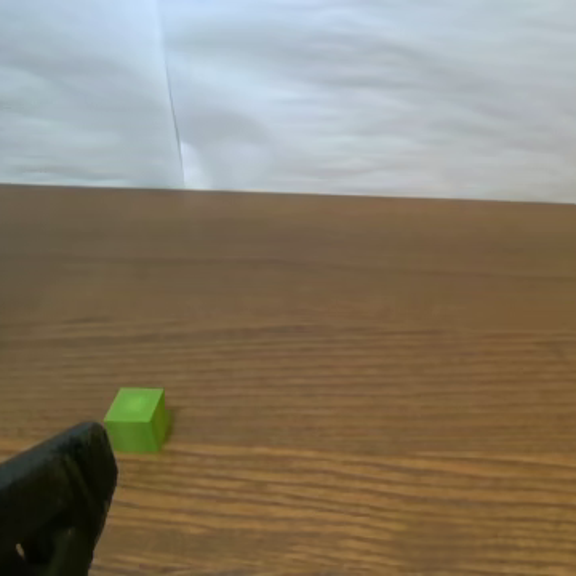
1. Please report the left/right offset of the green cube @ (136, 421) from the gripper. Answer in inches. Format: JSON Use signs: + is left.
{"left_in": 5.2}
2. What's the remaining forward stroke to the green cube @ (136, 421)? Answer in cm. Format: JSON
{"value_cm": 14.9}
